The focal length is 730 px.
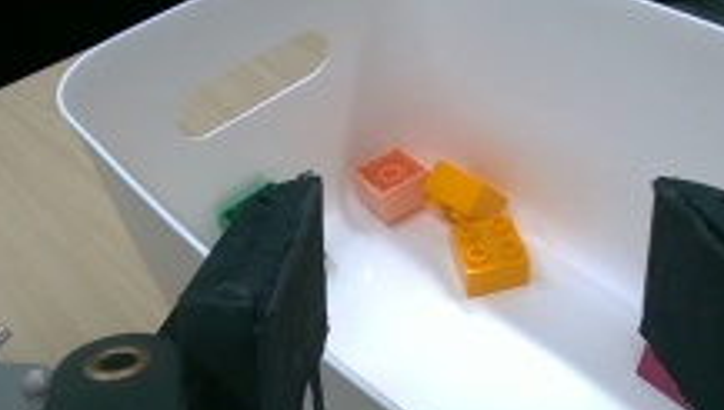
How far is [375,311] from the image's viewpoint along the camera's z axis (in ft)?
1.161

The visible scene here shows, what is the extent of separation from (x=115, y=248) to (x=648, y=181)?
28.3cm

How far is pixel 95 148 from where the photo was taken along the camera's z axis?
0.758 feet

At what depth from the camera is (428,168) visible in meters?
0.399

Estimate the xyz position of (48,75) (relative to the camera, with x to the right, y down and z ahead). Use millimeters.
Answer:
(-230, -96, 552)

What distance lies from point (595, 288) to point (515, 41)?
0.125 metres

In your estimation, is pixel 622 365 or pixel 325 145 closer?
pixel 622 365

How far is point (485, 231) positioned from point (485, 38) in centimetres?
9.4

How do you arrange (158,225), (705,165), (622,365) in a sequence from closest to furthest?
(158,225) < (705,165) < (622,365)

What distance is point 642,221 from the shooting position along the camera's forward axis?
12.53 inches

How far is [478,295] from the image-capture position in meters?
0.351

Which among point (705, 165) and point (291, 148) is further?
point (291, 148)

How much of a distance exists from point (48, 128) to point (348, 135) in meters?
0.233

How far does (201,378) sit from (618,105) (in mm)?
262

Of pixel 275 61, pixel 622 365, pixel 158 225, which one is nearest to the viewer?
pixel 158 225

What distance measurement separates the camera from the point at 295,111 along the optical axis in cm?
35.7

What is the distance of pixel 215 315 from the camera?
0.070 metres

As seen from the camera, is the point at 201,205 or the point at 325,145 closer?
the point at 201,205

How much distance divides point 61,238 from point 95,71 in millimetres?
175

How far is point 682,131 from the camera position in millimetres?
277

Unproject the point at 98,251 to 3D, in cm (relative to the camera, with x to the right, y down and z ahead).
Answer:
(-14.3, 2.5, 41.2)

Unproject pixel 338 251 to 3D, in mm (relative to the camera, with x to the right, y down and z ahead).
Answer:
(-11, 24, 384)

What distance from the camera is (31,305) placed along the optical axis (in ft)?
1.282
